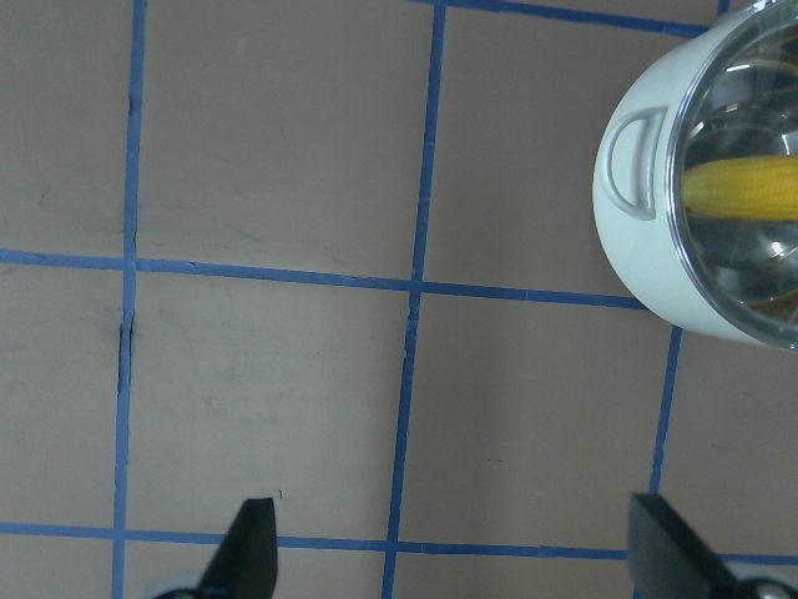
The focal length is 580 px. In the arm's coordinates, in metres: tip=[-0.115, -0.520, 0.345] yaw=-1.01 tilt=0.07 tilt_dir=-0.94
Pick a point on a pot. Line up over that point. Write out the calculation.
Pot: pixel (642, 268)
Where the gripper would land: (389, 328)
Error right in the picture ~ 0.186 m
Error up in the picture ~ 0.052 m
Picture right, in the arm's axes = (cos(yaw), sin(yaw)) = (cos(-1.01), sin(-1.01)) = (0.532, -0.847)
Picture up, in the arm's axes = (-sin(yaw), cos(yaw)) = (0.847, 0.532)
Move = error right * picture right + error up * picture up = 0.186 * (0.532, -0.847) + 0.052 * (0.847, 0.532) = (0.143, -0.130) m
Goal = tip + move = (-0.115, -0.520) + (0.143, -0.130) = (0.028, -0.650) m
Length of the move = sqrt(0.143**2 + (-0.130)**2) = 0.193 m
Already lined up (within 0.02 m)? 0.193 >= 0.02, so no
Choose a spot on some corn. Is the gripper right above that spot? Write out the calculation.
Corn: pixel (743, 187)
Where the gripper would land: (389, 328)
Error right in the picture ~ 0.258 m
Error up in the picture ~ 0.112 m
Picture right, in the arm's axes = (cos(yaw), sin(yaw)) = (cos(-1.01), sin(-1.01)) = (0.532, -0.847)
Picture up, in the arm's axes = (-sin(yaw), cos(yaw)) = (0.847, 0.532)
Move = error right * picture right + error up * picture up = 0.258 * (0.532, -0.847) + 0.112 * (0.847, 0.532) = (0.232, -0.159) m
Goal = tip + move = (-0.115, -0.520) + (0.232, -0.159) = (0.117, -0.679) m
Length of the move = sqrt(0.232**2 + (-0.159)**2) = 0.281 m
Lined up (within 0.02 m)? 0.281 >= 0.02, so no
